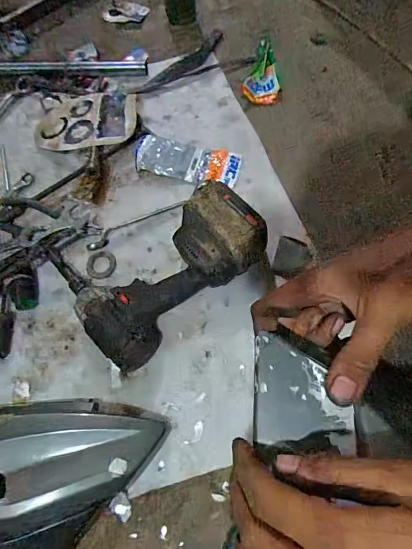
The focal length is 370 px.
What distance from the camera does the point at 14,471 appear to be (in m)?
0.392

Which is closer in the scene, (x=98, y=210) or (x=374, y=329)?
(x=374, y=329)

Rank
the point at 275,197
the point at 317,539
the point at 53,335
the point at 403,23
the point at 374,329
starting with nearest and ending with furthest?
the point at 317,539, the point at 374,329, the point at 53,335, the point at 275,197, the point at 403,23

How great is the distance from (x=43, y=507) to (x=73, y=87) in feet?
2.370

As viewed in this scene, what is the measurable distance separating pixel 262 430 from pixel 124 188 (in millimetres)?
484

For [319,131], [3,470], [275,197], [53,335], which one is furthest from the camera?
[319,131]

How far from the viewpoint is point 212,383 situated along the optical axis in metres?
0.468

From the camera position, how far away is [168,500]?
41.9 cm

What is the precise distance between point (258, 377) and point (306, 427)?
0.139 ft

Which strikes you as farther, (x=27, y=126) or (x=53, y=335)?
(x=27, y=126)

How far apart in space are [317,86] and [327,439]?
2.129 ft

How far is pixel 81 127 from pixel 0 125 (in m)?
0.164

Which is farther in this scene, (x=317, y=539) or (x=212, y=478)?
(x=212, y=478)

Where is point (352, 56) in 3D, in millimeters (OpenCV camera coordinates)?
(328, -490, 832)

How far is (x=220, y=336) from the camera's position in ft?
1.621

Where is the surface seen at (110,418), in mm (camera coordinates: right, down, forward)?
(-110, 168, 430)

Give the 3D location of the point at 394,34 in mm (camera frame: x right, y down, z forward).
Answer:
(392, -499, 770)

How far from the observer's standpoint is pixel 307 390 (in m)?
0.248

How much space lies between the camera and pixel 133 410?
18.27 inches

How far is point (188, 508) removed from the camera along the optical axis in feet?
1.362

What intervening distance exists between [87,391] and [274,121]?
54.7 cm

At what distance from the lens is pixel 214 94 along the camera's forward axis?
701 mm

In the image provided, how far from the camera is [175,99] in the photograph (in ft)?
2.297
